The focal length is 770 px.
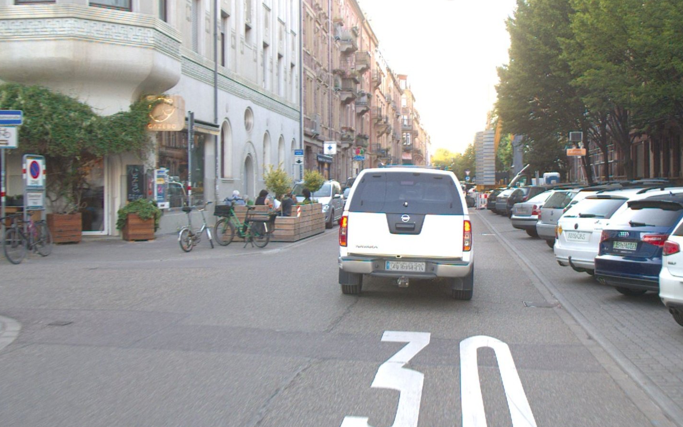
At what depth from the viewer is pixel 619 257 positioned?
10363 mm

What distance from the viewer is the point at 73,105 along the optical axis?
18.3m

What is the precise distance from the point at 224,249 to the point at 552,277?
307 inches

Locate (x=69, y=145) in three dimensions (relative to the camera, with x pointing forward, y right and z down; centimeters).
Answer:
(1808, -634, -152)

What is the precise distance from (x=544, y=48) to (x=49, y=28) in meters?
22.5

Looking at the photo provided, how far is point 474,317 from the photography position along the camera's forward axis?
9.16 m

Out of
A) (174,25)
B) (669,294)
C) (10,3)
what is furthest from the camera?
(174,25)

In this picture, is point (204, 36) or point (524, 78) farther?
point (524, 78)

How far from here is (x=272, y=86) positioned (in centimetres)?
3545

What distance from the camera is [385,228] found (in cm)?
973

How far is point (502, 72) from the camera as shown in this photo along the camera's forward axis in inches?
1660

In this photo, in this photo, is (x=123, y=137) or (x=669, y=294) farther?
(x=123, y=137)

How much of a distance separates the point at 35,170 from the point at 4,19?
398 cm

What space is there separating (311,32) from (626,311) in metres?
37.6

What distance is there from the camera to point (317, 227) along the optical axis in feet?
77.8

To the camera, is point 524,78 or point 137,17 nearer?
point 137,17

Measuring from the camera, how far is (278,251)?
17.2m

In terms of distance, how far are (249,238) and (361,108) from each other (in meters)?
48.1

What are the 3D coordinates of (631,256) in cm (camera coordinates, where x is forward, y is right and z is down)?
(991, 375, 53)

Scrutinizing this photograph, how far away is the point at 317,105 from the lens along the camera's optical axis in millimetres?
47959

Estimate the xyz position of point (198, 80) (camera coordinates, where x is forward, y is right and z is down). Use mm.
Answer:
(25087, -4646, -4120)

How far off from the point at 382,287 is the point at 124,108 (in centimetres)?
1081

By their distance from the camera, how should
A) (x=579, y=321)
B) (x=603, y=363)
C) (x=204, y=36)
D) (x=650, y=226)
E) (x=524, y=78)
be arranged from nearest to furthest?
(x=603, y=363)
(x=579, y=321)
(x=650, y=226)
(x=204, y=36)
(x=524, y=78)
